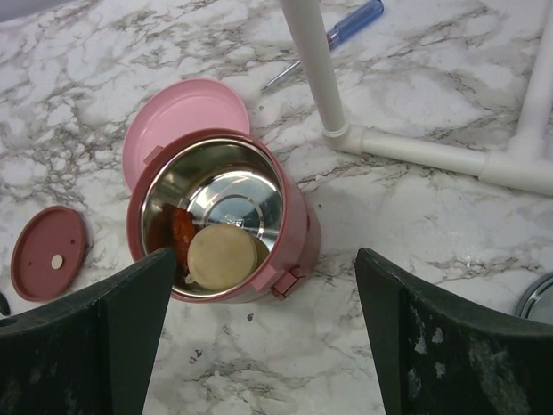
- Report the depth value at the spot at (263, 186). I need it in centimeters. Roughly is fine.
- Around 33 cm
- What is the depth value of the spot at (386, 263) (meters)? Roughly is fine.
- Around 0.12 m
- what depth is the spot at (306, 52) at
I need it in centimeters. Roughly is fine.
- Around 27 cm
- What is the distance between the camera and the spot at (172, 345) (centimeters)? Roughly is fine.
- Around 43 cm
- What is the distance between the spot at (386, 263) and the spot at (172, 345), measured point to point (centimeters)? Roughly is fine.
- Around 39 cm
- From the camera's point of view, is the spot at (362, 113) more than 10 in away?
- Yes
